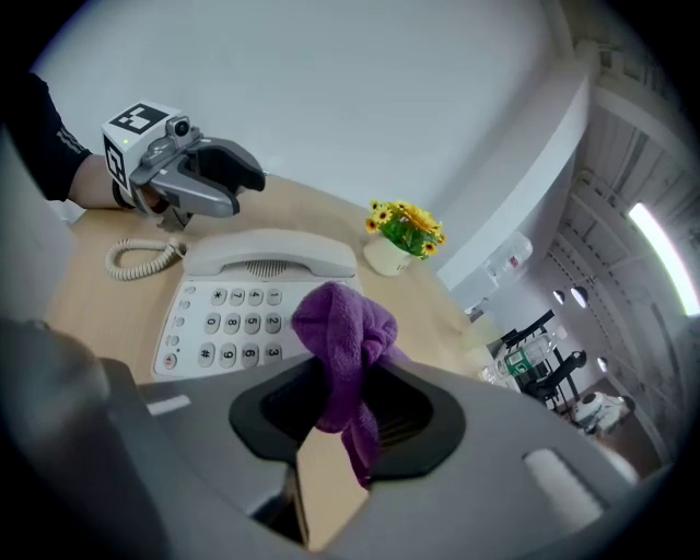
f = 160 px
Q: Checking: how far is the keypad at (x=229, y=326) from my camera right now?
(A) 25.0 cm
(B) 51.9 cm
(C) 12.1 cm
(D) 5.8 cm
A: (C)
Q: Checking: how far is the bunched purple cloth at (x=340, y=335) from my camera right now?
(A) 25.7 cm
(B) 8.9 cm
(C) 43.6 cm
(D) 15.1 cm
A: (B)
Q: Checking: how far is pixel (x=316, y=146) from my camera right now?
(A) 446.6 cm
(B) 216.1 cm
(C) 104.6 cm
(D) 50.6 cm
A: (D)
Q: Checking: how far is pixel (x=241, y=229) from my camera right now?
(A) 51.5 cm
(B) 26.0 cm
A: (B)
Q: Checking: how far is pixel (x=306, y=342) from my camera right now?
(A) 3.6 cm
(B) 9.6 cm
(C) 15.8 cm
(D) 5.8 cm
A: (B)
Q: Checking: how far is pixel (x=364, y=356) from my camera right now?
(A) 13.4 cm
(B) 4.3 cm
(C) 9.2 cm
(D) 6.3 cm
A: (C)
